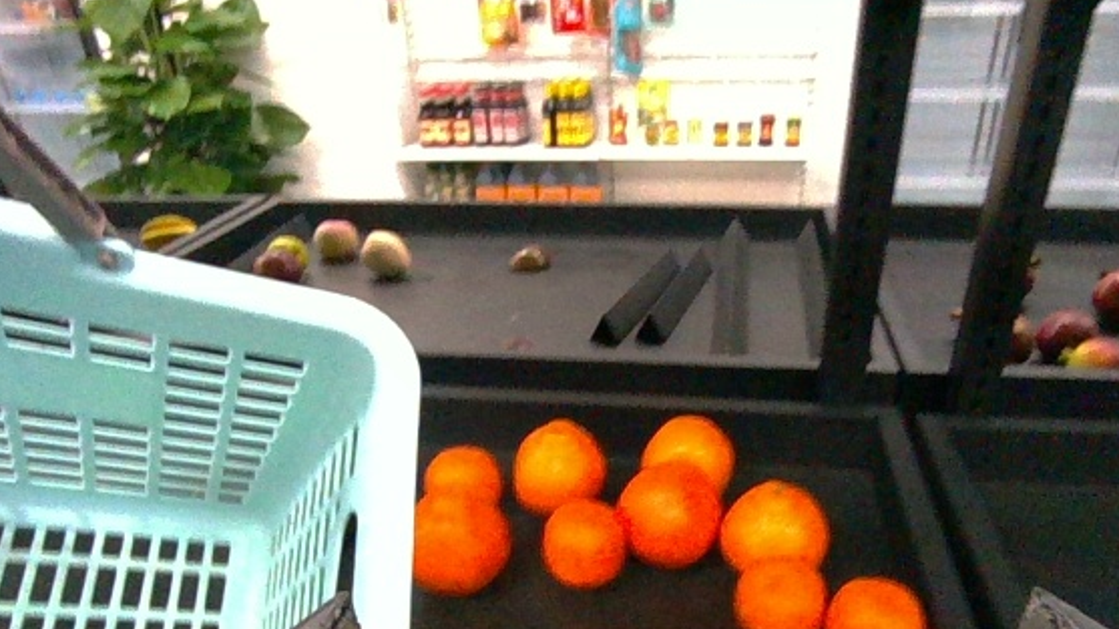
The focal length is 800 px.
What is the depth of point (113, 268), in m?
0.292
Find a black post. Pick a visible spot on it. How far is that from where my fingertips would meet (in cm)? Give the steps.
Where the fingertips would meet: at (670, 615), depth ≈ 10.0 cm
Black post: at (894, 3), depth ≈ 69.1 cm
Forward = object depth - fingertip depth = 69.1 - 10.0 = 59.1 cm
Right of the fingertips ≈ 24.2 cm
Down from the fingertips ≈ -40.0 cm
Distance = √(forward² + right² + down²) = √(59.1² + 24.2² + (-40.0)²) = 75.4 cm
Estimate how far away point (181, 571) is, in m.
0.430
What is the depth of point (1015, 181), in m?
0.742
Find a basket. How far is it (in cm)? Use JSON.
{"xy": [193, 435], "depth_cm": 37.6}
